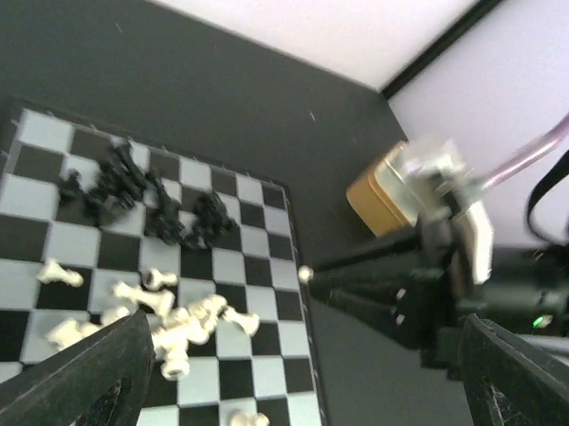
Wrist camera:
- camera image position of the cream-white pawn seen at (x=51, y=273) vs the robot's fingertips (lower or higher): higher
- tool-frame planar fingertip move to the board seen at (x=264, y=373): 3.7 cm left and 18.5 cm down
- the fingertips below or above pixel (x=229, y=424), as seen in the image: above
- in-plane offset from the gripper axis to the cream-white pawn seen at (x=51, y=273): 16.5 cm left and 6.8 cm down
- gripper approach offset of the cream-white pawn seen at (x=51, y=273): 12.1 cm
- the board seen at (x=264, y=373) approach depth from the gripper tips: 14.7 cm
